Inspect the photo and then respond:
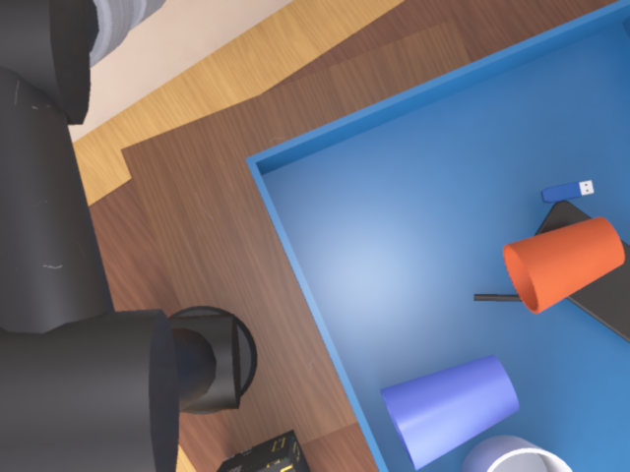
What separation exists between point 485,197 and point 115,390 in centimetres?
59.5

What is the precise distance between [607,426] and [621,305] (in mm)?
115

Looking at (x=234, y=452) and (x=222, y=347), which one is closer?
(x=222, y=347)

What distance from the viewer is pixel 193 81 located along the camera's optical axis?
167.8cm

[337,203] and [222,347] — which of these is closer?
[222,347]

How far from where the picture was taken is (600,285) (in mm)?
837

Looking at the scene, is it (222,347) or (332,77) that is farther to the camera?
(332,77)

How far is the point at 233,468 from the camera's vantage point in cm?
73.9

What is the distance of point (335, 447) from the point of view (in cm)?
85.2

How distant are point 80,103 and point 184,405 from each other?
0.666ft

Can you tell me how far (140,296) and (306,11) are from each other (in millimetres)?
967

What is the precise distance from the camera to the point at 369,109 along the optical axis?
2.652ft

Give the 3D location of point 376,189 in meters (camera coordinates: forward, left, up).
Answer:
(0.874, -0.059, 0.045)

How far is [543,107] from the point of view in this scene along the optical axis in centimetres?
88.2

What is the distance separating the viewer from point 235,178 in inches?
34.55

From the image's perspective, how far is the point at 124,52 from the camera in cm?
143.7

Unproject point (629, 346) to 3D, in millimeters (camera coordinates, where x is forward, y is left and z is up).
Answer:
(859, -298, -105)
